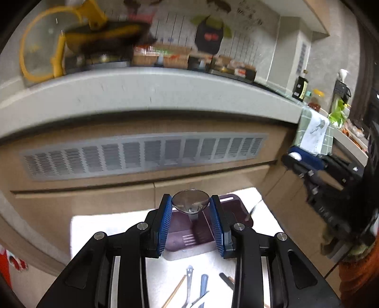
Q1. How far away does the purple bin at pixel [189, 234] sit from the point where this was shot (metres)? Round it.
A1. It's roughly 0.33m from the lens.

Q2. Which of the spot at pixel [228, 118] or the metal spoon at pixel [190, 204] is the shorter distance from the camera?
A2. The metal spoon at pixel [190, 204] is nearer.

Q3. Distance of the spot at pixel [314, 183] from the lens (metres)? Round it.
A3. 0.12m.

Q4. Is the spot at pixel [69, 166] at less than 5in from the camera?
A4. Nope.

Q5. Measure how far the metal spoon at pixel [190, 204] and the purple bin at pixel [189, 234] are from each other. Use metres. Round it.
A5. Around 0.24m.

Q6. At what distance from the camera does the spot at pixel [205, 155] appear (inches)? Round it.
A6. Somewhere near 12in.

